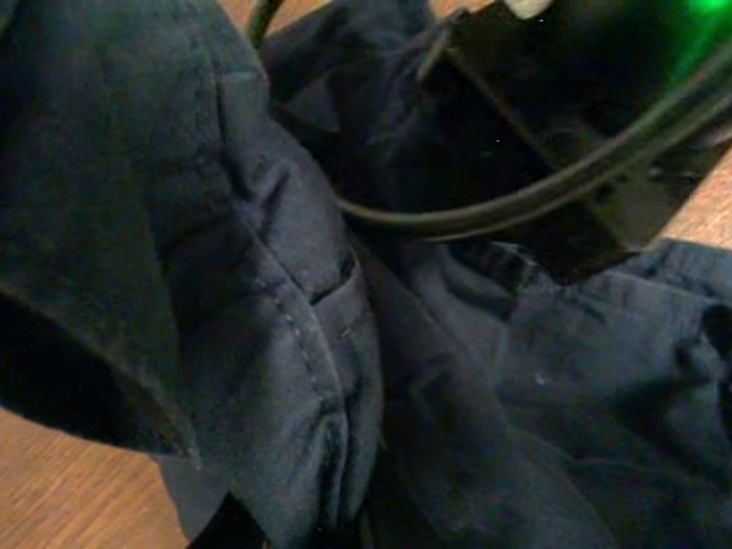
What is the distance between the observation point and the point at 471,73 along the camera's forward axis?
0.372 feet

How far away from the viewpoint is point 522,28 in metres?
0.125

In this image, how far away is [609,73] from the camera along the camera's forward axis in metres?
0.117

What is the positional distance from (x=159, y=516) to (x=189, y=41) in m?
0.228

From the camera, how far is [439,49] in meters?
0.115

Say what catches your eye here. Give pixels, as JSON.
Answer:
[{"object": "black cable", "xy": [522, 205]}]

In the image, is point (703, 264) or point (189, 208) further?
point (703, 264)

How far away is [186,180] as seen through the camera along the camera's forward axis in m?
0.087

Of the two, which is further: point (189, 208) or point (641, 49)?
point (641, 49)

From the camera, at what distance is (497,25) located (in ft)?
0.403

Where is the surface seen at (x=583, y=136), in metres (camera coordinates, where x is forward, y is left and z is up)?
(0.118, -0.050, 0.032)

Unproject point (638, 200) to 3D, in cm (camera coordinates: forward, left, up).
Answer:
(11.5, -6.0, 1.6)

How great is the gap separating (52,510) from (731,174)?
13.78 inches

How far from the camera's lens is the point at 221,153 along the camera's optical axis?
0.089 metres

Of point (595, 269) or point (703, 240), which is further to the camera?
point (703, 240)

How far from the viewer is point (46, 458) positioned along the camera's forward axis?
24.7 centimetres

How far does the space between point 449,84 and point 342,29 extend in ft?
0.466
